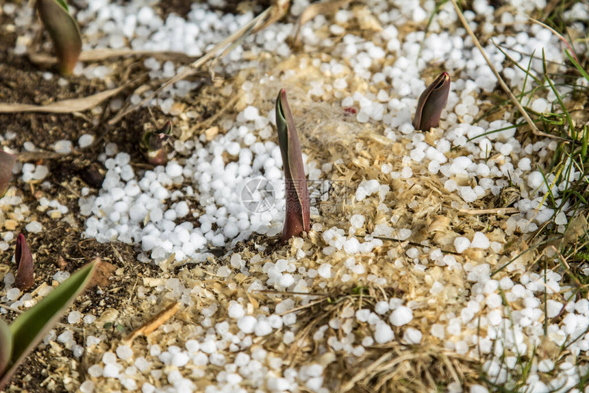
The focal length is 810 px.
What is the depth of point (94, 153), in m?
0.426
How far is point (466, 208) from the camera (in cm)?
37.9
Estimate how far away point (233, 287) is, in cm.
36.8
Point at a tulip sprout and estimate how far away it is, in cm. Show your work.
Location: (292, 171)
Edge pixels: (283, 89), (299, 234)
Apparent size = √((299 - 283)² + (234 - 89)²) = 146 px
Actual size ≈ 6.3 cm
Depth = focal length · actual size / apparent size = 810 · 6.3 / 146 = 35.0 cm
